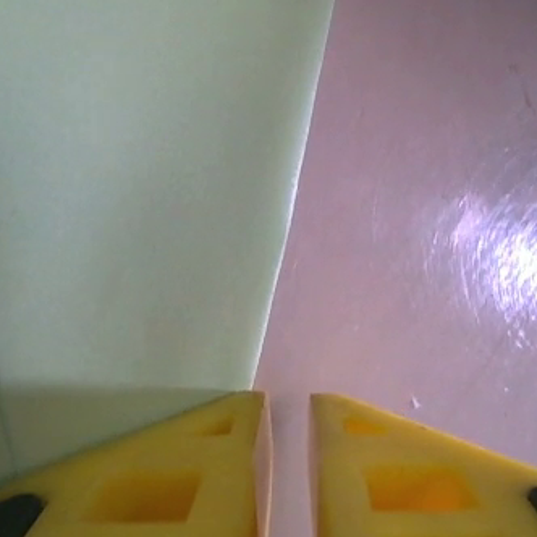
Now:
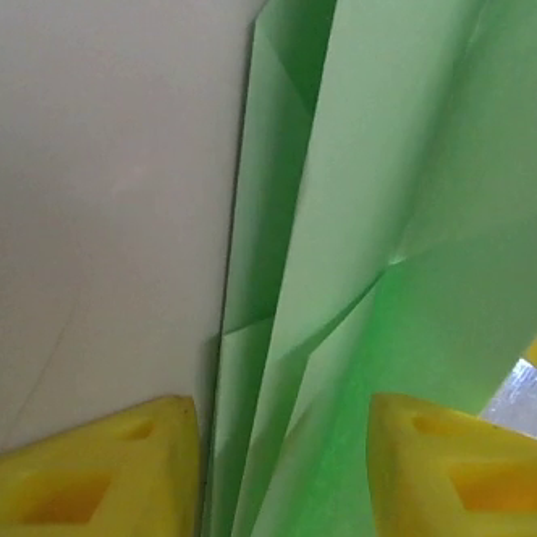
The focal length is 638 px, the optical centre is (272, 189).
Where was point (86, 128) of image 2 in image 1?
out of view
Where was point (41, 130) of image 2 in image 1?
out of view
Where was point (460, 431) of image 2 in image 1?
on the gripper
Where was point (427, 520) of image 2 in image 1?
on the gripper
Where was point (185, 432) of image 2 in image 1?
on the gripper
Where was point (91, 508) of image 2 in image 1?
on the gripper
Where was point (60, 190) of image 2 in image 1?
out of view
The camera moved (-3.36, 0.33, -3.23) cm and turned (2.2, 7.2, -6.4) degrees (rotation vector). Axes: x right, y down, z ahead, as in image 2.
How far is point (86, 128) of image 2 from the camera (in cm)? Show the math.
Same point in image 1: out of view, so can't triangulate
Estimated depth: about 7.0 cm
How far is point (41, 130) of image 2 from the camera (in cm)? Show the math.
Same point in image 1: out of view, so can't triangulate
Estimated depth: about 6.7 cm
